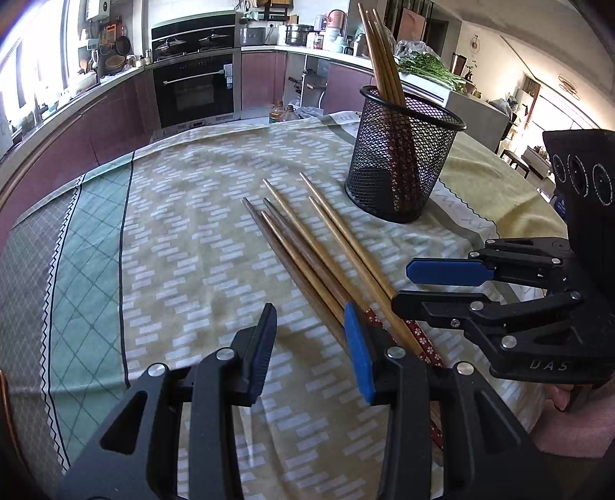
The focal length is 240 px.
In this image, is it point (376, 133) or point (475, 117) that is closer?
point (376, 133)

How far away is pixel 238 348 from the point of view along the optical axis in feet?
0.272

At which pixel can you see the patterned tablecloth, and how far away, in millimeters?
(184, 238), 160 millimeters

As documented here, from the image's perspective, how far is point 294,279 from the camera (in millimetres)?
148

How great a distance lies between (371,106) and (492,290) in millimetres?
176

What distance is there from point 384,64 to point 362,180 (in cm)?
11.3

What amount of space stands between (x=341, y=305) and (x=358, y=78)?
1179mm

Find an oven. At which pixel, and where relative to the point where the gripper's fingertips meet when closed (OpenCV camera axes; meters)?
[195, 92], offset (-1.048, -1.480, 1.510)

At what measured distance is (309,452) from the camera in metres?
0.084

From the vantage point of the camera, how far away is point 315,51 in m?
1.109

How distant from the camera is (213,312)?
0.128 m

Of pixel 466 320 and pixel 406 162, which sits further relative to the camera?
pixel 406 162

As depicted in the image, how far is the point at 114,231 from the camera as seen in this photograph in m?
0.154

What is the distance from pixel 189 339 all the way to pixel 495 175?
47.7 centimetres

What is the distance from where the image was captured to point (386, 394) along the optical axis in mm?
62

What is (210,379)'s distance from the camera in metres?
0.062

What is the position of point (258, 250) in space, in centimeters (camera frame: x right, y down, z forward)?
(-3.5, 0.1, 16.0)

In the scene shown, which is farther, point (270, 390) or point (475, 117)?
point (475, 117)

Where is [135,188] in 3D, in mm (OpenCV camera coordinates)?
(-181, -63, 192)

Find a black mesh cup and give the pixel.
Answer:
(403,158)
